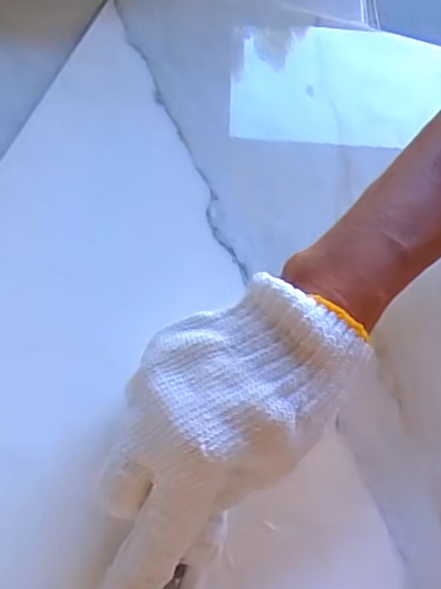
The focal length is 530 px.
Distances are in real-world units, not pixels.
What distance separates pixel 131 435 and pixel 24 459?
8.0cm

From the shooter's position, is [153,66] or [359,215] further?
[153,66]

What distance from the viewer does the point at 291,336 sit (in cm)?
21.3

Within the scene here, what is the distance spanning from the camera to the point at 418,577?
227 mm

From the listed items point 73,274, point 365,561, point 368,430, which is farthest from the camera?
point 73,274

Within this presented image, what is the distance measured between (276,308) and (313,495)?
0.316ft

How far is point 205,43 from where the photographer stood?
0.406m

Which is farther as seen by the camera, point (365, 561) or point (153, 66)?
point (153, 66)

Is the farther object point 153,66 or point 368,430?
point 153,66

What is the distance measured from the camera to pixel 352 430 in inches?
10.25

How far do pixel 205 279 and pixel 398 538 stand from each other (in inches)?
6.78

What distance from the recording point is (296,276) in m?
0.234

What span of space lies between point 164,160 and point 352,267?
0.584ft

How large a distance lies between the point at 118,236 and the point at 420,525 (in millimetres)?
235

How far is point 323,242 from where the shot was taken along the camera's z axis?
23.8 centimetres

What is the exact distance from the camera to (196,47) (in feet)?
1.327

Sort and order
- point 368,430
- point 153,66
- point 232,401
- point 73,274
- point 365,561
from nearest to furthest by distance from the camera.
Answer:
1. point 232,401
2. point 365,561
3. point 368,430
4. point 73,274
5. point 153,66

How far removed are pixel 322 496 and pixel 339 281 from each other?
10.5 cm

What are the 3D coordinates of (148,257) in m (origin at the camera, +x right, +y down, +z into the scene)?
(-0.041, -0.020, 0.324)

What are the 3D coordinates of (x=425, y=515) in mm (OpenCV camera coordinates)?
(100, 109, 242)

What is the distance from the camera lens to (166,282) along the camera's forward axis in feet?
1.038

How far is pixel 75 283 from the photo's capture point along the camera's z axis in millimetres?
317

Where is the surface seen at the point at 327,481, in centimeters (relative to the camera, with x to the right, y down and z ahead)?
(5.2, 9.1, 24.8)
